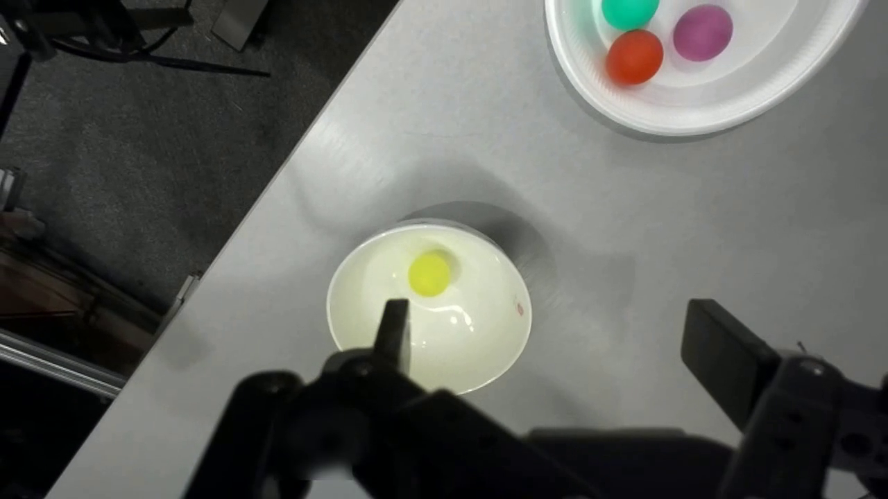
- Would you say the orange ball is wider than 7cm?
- No
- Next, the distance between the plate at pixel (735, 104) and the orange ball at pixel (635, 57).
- About 9.4cm
